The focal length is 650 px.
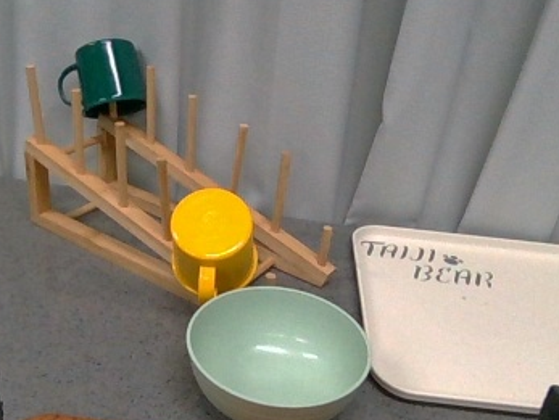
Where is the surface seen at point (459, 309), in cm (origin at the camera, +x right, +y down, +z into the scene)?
(17.5, 9.9, 64.5)

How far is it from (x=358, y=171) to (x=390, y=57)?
128mm

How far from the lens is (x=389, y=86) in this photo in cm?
69.0

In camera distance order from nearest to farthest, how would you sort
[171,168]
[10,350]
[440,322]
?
[10,350]
[440,322]
[171,168]

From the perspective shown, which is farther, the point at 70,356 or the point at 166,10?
the point at 166,10

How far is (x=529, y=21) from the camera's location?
0.676 metres

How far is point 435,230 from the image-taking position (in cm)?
77.4

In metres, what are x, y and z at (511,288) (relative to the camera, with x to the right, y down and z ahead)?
(0.239, 0.084, 0.692)

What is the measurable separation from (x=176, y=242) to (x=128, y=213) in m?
0.116

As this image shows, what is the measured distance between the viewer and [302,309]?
0.533m

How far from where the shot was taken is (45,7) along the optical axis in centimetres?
69.9

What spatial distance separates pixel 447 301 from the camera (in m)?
0.657

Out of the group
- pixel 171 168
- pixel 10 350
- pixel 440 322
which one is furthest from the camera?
pixel 171 168

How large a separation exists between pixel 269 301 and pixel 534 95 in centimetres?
35.0

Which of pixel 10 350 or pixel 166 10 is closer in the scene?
pixel 10 350

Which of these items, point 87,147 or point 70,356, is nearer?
point 70,356

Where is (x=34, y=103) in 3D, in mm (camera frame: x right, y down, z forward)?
(-249, -108, 646)

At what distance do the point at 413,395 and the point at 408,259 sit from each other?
231 millimetres

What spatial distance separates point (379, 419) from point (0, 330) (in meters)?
0.327

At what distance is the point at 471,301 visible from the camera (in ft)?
2.173

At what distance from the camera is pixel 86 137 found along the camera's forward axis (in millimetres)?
744

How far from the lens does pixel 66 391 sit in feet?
1.557

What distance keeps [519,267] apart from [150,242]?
407mm
